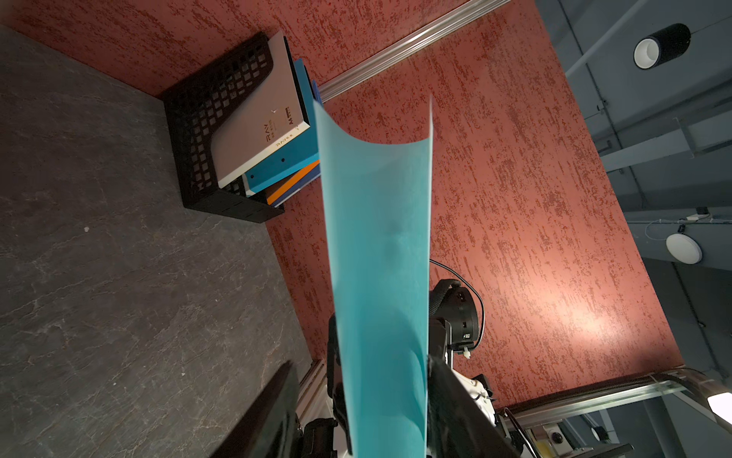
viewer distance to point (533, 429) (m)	0.705
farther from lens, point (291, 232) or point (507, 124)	point (291, 232)
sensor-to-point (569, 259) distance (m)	0.696
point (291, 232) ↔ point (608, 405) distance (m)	0.983
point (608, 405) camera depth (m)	0.665
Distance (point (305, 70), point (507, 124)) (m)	0.555
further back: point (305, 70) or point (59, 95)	point (305, 70)
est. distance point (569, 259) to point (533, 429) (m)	0.447
